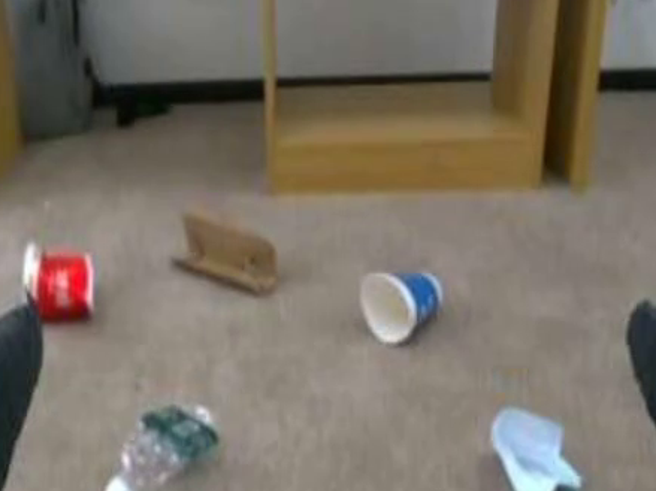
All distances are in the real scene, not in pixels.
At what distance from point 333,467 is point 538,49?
0.911 meters

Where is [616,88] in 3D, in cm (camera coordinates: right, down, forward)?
(81.8, -33.3, 215.0)

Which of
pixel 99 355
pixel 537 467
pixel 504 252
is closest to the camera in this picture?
pixel 537 467

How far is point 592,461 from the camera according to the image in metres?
0.876

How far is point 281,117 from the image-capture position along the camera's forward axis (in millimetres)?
1653

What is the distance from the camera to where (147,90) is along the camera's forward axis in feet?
6.791

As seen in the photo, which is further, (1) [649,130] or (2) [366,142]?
(1) [649,130]

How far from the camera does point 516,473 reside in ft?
2.682

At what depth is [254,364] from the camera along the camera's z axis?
3.405 feet

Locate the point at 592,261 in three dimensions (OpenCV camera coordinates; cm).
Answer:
(46.0, 2.4, 129.6)

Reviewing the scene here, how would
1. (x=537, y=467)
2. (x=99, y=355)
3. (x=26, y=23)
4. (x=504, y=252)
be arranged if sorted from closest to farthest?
(x=537, y=467) < (x=99, y=355) < (x=504, y=252) < (x=26, y=23)

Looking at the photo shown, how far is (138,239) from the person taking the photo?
4.492 ft

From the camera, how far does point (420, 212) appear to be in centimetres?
146.3

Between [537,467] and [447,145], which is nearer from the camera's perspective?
[537,467]

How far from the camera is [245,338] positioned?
1.097 meters

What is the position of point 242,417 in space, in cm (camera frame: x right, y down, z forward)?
(-11.5, 17.0, 93.6)

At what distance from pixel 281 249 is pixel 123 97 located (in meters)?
0.939

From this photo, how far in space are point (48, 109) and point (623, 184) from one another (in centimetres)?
139.9

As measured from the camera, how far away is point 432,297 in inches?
43.91

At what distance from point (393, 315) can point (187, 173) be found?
0.727m

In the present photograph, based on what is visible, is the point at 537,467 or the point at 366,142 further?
the point at 366,142

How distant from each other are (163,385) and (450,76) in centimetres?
133.6

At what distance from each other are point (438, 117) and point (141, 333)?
2.707ft
